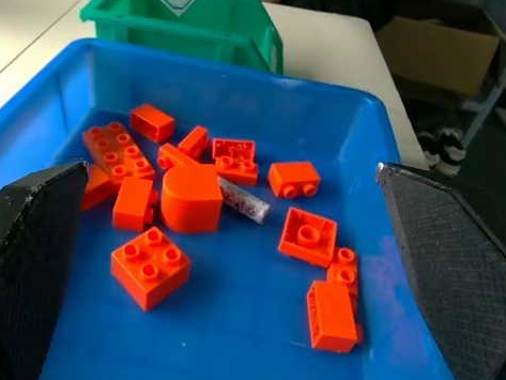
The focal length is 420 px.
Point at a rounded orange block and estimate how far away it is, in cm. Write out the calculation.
Location: (192, 198)
Endpoints: (192, 165), (192, 232)
Apparent size = 232 - 165 = 67 px
Real size ≈ 4.0 cm
Depth = focal length × real size / apparent size = 420 × 4.0 / 67 = 25.1 cm
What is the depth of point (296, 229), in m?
0.258
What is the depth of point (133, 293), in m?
0.211
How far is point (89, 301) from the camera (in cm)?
21.1
